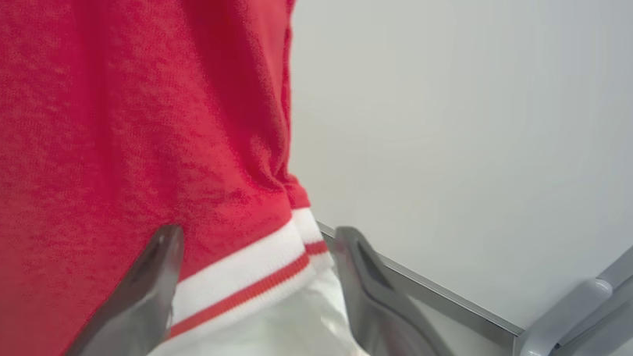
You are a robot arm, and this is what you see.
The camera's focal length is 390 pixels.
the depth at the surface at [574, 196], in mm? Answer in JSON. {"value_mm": 575}
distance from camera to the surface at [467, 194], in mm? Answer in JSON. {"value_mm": 632}
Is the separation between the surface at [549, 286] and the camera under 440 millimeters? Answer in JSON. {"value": false}
